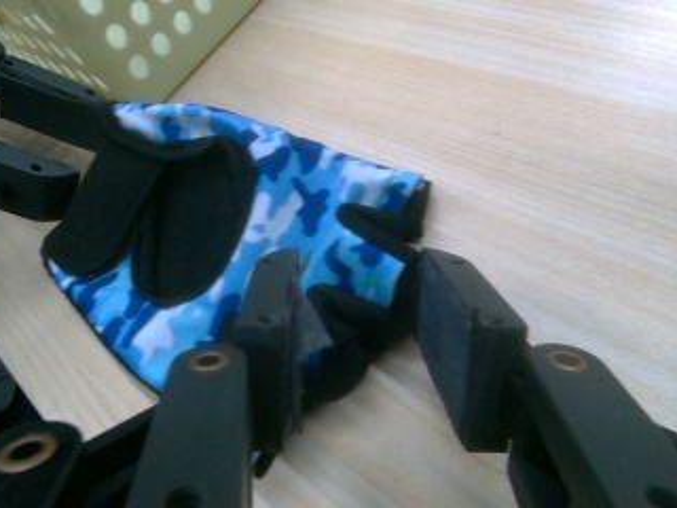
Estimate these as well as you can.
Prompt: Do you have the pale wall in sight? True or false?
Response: False.

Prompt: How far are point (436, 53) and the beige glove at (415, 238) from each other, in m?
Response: Beige glove not found.

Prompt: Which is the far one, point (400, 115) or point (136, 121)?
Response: Point (400, 115).

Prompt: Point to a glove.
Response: (293, 202)

